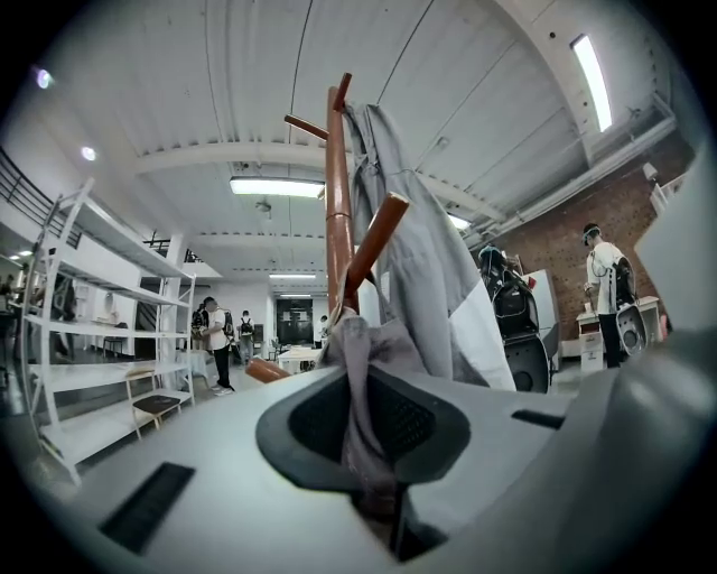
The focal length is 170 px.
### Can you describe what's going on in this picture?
A fisheye view from a gripper shows grey clothing on a wooden coat stand in a large white-ceilinged room, with a white shelving unit on the left and several people in the background.

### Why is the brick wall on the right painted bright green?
The brick wall on the right isn't green; it is reddish-brown.

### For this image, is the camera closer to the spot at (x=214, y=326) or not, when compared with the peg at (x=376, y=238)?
Nope.

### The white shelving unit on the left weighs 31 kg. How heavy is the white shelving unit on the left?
The white shelving unit weighs 31 kg.

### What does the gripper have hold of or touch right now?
Greyish fabric, part of a garment

